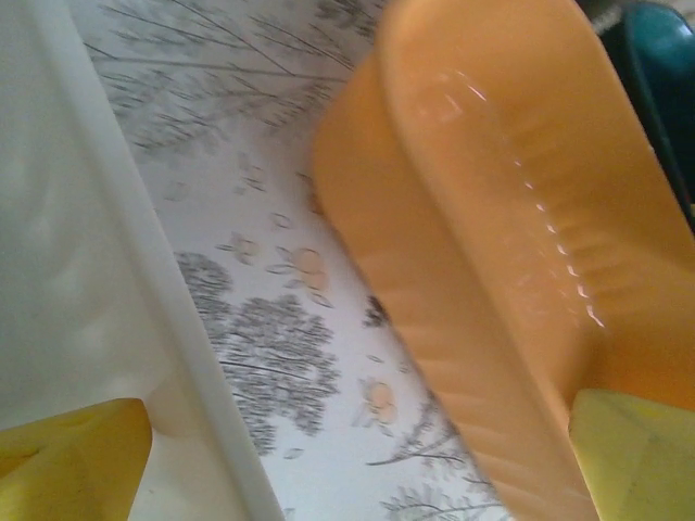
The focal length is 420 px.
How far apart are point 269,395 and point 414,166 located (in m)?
0.086

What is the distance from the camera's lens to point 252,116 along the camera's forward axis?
0.159m

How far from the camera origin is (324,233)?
0.167 m

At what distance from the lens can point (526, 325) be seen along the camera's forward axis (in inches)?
8.73

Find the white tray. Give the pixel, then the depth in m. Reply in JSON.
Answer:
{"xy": [65, 271], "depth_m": 0.112}

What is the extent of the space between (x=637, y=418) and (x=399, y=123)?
0.085 meters

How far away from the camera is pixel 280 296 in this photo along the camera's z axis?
148 mm

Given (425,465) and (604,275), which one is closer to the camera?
(425,465)

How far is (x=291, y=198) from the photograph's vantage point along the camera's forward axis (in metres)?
0.161

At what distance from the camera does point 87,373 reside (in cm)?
11.0

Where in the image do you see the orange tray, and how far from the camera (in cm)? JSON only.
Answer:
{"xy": [510, 217], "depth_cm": 23.5}

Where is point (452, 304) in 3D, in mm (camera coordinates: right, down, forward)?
(31, 13, 130)

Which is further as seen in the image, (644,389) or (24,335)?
(644,389)

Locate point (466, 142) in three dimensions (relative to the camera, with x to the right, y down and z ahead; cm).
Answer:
(6.1, -6.3, 22.5)

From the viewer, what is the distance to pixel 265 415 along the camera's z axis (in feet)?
0.449

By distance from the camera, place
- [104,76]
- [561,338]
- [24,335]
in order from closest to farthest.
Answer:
[24,335]
[104,76]
[561,338]

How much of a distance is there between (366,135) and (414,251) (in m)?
0.038

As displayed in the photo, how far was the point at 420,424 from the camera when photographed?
17.5cm

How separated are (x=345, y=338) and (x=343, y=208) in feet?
0.162
